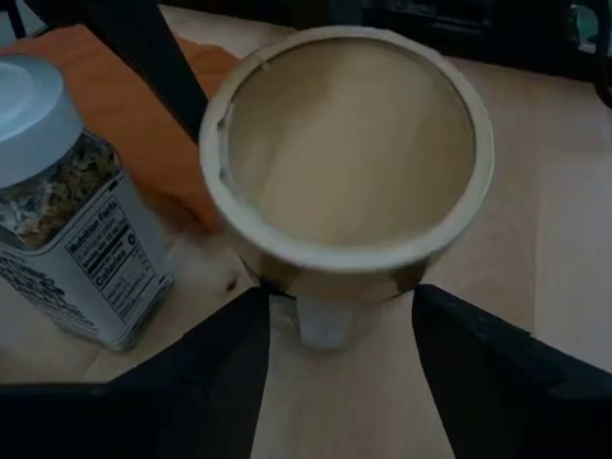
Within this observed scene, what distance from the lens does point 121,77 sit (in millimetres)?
291

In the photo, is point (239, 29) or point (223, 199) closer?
point (223, 199)

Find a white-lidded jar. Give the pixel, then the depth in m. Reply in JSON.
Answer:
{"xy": [13, 191], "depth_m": 0.106}

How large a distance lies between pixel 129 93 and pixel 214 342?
257 millimetres

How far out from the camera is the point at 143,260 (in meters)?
0.159

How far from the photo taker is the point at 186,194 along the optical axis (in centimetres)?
21.6

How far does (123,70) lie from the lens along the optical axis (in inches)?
11.68

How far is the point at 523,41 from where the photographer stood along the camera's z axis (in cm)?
30.6

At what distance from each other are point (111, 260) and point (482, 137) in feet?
0.399

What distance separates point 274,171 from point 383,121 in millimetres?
27

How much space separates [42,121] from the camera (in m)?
0.103

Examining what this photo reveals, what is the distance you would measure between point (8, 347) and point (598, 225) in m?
0.300

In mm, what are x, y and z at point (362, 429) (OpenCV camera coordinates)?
(22, 77, 159)

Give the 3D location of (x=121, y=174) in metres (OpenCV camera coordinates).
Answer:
(-0.061, -0.018, 0.136)

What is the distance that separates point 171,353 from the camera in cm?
6.7

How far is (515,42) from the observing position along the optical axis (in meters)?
0.309

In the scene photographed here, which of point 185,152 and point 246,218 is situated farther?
point 185,152

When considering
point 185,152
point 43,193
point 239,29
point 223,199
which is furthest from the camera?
point 239,29
